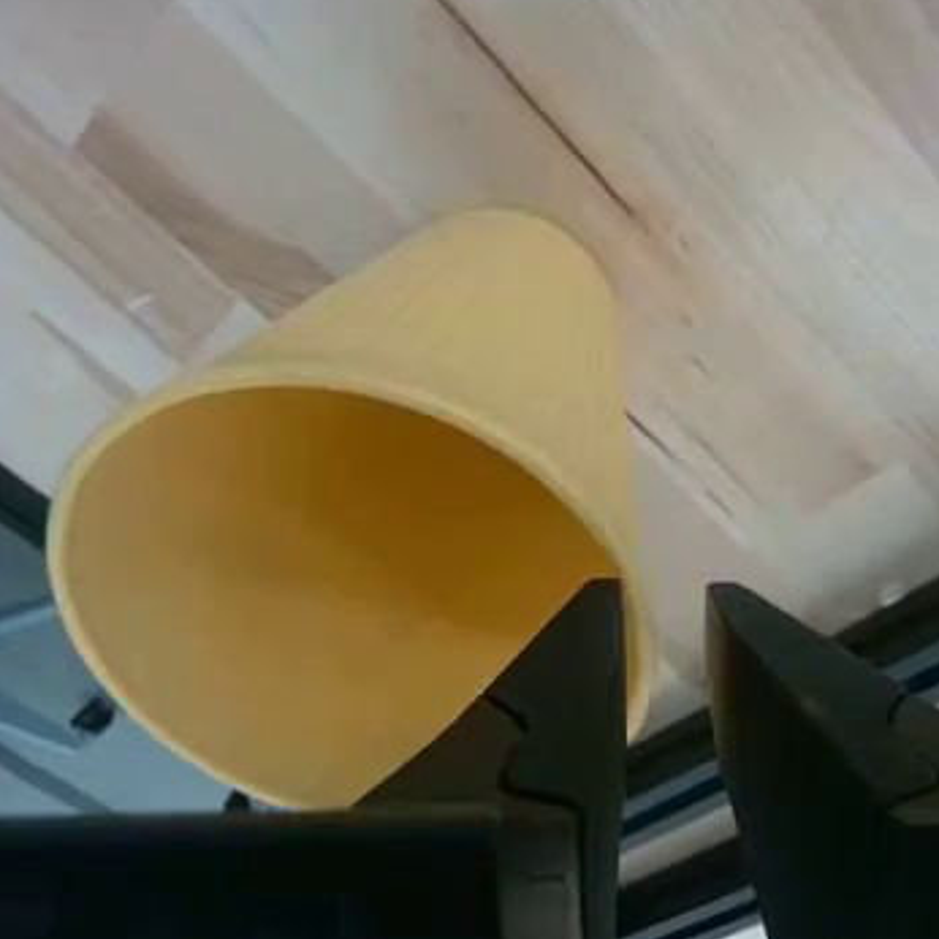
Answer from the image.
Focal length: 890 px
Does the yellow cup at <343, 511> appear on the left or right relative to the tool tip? Confirmed: left.
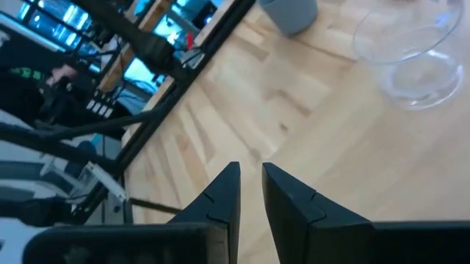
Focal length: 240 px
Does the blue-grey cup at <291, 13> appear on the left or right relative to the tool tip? Confirmed: right.
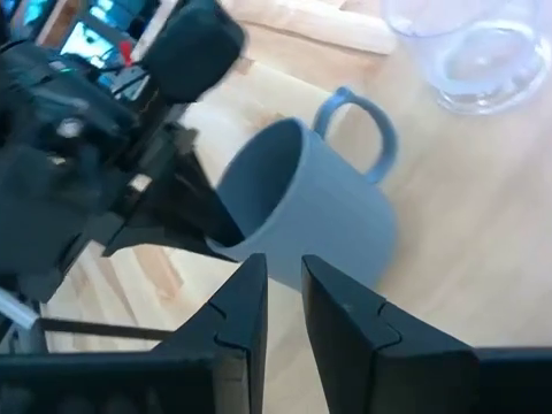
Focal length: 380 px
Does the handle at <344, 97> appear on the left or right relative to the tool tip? Confirmed: right.
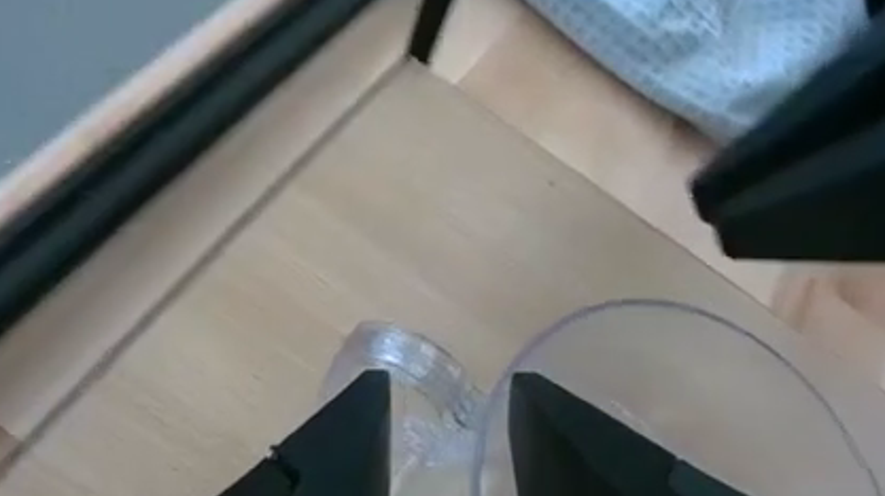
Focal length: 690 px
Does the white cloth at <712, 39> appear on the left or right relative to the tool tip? Confirmed: right.
